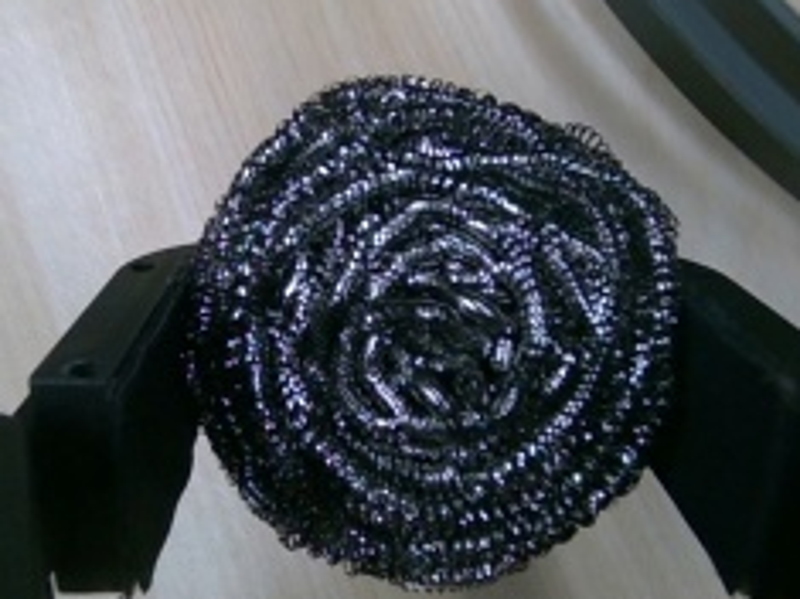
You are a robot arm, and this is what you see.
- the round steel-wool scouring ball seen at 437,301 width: 4.8 cm
